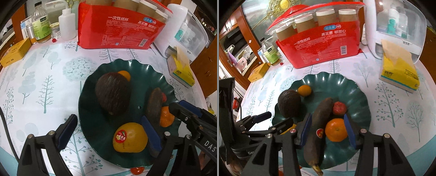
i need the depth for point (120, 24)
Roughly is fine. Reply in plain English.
0.18 m or so.

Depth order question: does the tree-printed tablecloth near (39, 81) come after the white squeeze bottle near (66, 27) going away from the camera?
No.

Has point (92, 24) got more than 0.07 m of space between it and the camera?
Yes.

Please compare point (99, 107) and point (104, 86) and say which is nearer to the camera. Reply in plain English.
Point (104, 86), it seems.

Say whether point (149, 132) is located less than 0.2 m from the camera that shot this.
Yes.

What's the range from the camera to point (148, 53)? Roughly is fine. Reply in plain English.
That's 0.30 m.

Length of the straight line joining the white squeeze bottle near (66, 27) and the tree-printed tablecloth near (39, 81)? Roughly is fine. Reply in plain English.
I'd say 0.21 m.

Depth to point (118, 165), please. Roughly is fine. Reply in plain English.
0.09 m, roughly.

